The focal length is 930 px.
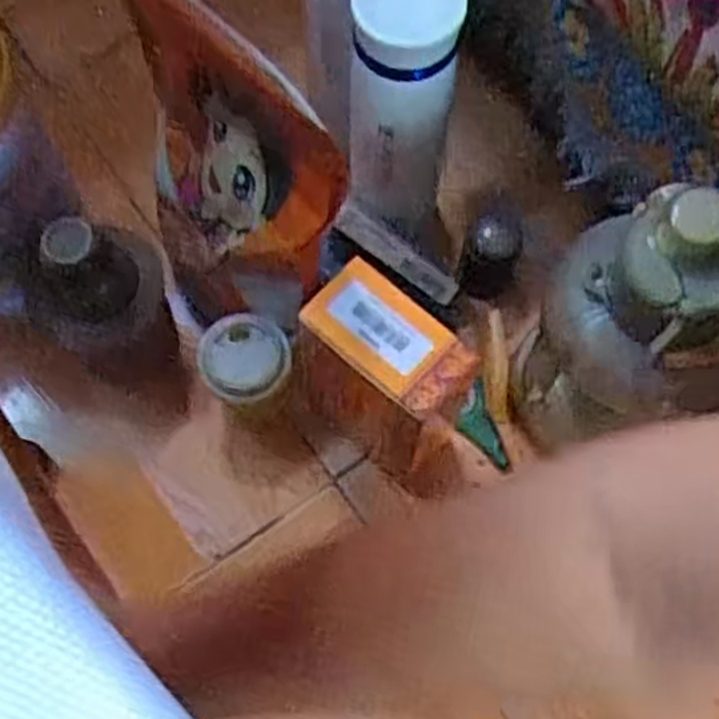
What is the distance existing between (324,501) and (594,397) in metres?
0.197

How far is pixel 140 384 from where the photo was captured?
63.7 centimetres

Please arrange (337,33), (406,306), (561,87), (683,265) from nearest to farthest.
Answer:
(683,265)
(406,306)
(561,87)
(337,33)

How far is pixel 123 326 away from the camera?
63.3 centimetres

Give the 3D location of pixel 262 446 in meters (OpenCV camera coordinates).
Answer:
(-0.067, 0.061, 0.647)

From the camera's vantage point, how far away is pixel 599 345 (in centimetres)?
51.7

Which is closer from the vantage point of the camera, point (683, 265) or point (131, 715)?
point (131, 715)

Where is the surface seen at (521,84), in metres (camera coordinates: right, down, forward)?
(0.108, -0.184, 0.643)

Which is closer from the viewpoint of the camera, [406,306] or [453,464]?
[406,306]

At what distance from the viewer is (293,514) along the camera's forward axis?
62.7cm

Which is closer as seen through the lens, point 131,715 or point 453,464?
point 131,715

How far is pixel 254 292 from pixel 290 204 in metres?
0.087

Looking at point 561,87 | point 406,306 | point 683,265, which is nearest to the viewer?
point 683,265

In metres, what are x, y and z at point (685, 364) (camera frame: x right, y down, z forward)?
(0.167, 0.003, 0.484)

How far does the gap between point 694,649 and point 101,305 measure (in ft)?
1.540

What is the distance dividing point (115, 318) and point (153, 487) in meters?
0.118

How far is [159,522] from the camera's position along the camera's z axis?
0.636m

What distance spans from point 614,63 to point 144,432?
37.5cm

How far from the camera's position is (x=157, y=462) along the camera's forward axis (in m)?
0.638

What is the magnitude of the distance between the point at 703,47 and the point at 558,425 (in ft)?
0.876

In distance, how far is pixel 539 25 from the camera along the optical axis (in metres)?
0.592

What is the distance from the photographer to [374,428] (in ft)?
2.114

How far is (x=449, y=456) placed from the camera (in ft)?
2.093
